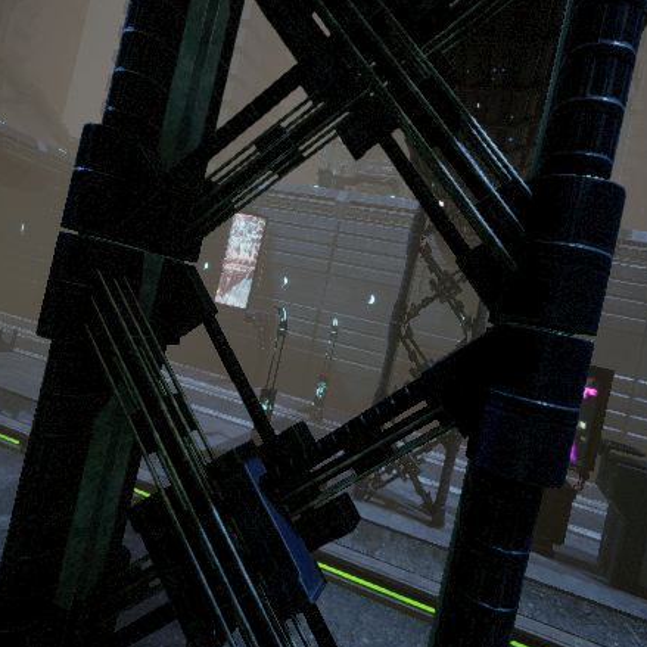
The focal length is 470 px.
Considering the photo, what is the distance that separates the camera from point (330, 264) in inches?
1205

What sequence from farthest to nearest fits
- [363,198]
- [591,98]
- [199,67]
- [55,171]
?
1. [55,171]
2. [363,198]
3. [199,67]
4. [591,98]

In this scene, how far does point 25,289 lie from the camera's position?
3781 cm

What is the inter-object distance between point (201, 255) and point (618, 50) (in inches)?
1310

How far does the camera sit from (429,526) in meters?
15.2

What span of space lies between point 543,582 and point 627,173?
61771mm

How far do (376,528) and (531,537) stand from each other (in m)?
13.5

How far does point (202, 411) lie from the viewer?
2239cm

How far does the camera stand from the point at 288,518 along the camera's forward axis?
2549mm

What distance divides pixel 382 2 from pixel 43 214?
42815 mm

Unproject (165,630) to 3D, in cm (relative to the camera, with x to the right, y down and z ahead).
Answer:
(-322, 617, 980)

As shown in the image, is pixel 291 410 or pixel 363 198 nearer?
pixel 291 410

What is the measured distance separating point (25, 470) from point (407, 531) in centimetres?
1352

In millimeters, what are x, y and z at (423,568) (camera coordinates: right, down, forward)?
(2819, 6900, 13824)

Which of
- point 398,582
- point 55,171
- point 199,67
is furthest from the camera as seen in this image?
point 55,171

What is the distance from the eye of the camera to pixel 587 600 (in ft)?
42.7

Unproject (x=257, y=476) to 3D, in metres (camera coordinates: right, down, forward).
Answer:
(-0.35, 0.80, 2.51)

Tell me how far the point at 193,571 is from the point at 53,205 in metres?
42.3

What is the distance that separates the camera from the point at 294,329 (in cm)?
3108

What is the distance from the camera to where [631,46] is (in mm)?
2042

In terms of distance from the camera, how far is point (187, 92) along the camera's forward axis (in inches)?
123

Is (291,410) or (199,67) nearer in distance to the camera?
(199,67)

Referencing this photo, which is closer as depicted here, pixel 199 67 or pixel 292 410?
pixel 199 67
